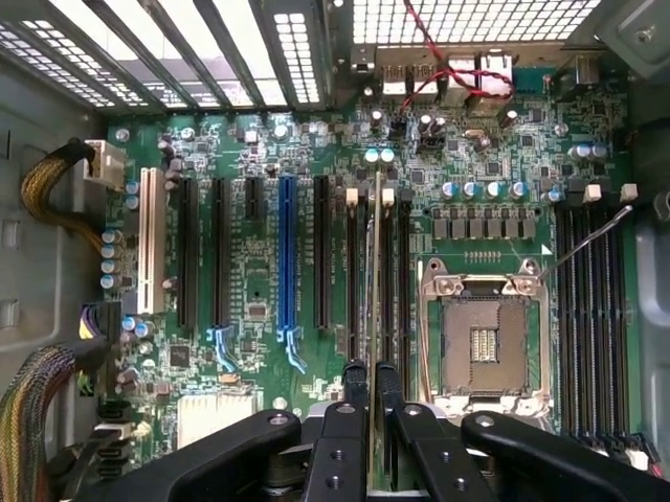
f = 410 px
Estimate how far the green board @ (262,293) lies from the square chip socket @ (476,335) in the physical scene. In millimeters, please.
Best guess: 130 mm.

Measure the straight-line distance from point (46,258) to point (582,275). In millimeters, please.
Looks like 300 mm.

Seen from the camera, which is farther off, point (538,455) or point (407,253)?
My answer is point (407,253).

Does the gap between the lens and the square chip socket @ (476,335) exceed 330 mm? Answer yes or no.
No

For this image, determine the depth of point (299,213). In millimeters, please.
Depth: 252 mm.

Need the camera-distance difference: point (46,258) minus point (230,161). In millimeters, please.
Just about -38 mm.

